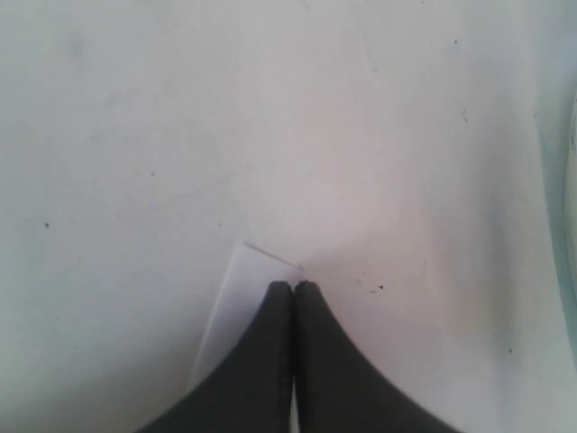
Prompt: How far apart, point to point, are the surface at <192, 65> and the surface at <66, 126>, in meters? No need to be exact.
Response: approx. 0.04 m

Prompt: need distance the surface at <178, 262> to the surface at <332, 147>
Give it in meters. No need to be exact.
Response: approx. 0.07 m

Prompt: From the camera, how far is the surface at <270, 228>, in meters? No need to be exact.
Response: approx. 0.13 m

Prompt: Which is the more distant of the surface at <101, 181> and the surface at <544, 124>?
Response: the surface at <544, 124>

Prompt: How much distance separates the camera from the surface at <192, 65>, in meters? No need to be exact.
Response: approx. 0.12 m

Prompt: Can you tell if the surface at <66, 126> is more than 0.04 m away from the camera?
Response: yes

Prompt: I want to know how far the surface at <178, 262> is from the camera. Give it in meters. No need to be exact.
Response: approx. 0.11 m

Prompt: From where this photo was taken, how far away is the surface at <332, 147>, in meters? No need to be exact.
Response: approx. 0.15 m

